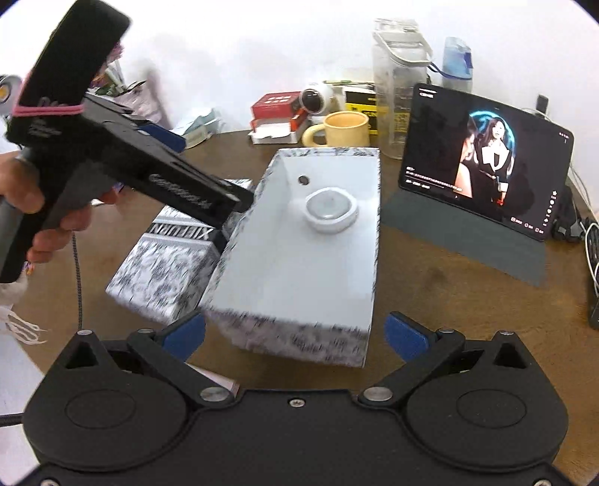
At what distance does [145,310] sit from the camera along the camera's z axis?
1.148ft

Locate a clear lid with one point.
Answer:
(330,210)

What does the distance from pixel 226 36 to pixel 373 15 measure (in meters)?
0.373

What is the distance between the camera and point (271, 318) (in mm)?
228

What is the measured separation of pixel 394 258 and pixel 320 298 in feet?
0.387

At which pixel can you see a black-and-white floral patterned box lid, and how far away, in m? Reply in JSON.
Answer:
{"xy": [169, 262], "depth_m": 0.390}

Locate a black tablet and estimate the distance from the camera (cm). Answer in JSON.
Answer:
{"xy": [483, 165], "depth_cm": 35.6}

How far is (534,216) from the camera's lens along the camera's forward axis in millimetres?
324

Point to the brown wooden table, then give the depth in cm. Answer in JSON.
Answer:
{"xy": [449, 299], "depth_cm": 31.2}

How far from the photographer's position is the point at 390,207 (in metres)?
0.439

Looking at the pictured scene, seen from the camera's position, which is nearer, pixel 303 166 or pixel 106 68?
pixel 303 166

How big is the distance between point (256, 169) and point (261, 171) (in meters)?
0.013

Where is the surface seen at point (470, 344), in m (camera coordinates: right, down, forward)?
(0.061, 0.034, 0.079)

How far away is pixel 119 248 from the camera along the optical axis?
19.80 inches

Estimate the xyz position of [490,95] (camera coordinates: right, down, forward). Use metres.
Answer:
(0.475, -0.367, 0.482)

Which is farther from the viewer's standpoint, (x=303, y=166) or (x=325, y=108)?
(x=325, y=108)

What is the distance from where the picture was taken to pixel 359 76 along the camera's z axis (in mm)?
572

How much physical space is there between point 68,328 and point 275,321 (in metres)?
0.447

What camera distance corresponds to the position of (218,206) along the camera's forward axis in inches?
5.41

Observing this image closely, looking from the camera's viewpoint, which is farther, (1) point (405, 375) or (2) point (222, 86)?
(2) point (222, 86)

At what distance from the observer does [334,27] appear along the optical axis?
49.4 cm
